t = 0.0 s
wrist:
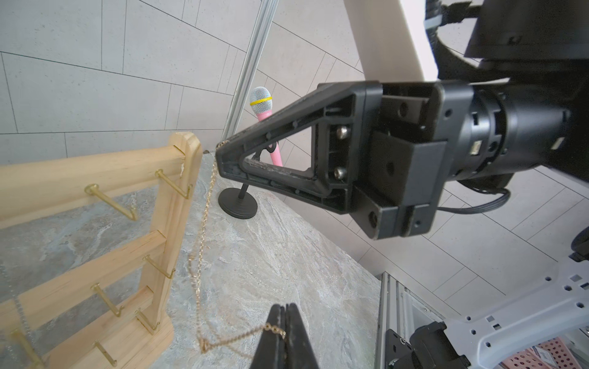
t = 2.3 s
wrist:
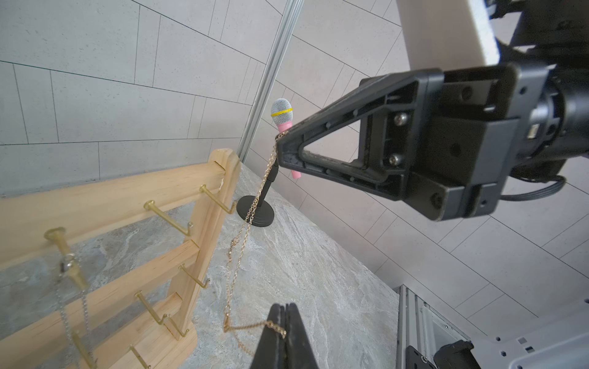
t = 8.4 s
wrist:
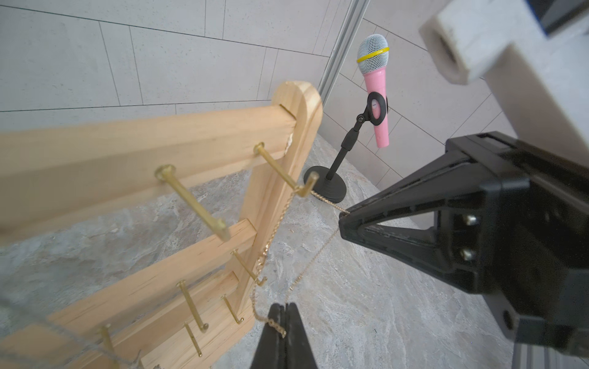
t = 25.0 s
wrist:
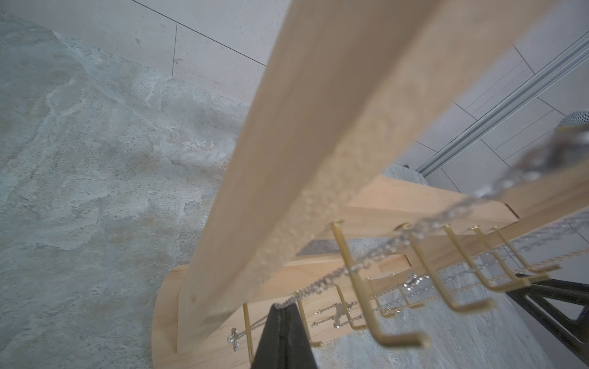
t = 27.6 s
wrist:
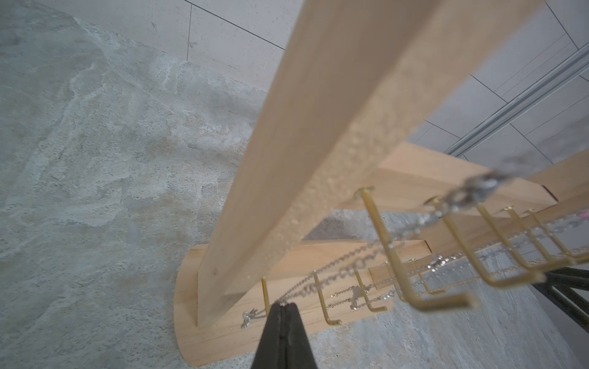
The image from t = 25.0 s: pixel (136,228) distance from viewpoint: 0.19 m.
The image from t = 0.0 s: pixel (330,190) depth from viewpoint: 0.12 m.
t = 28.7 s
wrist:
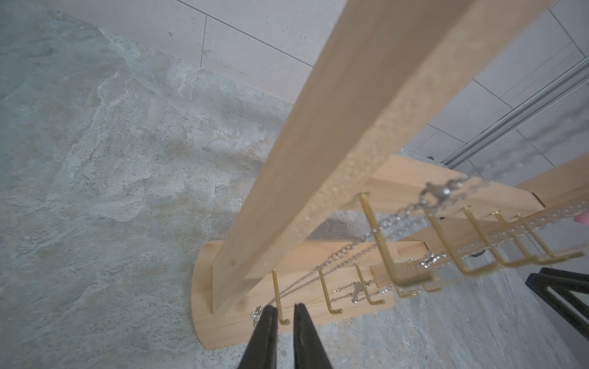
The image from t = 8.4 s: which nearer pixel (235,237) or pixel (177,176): Pixel (177,176).
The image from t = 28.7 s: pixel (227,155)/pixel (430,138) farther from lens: Pixel (430,138).
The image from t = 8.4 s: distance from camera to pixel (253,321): 0.28 m.
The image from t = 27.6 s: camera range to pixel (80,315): 0.14 m.
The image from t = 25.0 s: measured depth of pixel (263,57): 0.38 m.
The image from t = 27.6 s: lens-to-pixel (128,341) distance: 0.14 m.
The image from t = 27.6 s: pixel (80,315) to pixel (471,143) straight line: 0.89 m.
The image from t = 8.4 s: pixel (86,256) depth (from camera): 0.26 m.
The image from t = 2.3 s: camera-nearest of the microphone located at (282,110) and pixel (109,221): Pixel (109,221).
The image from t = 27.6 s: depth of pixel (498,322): 0.35 m.
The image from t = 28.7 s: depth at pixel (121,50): 0.30 m.
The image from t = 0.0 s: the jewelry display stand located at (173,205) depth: 0.19 m.
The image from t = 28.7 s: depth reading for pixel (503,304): 0.39 m.
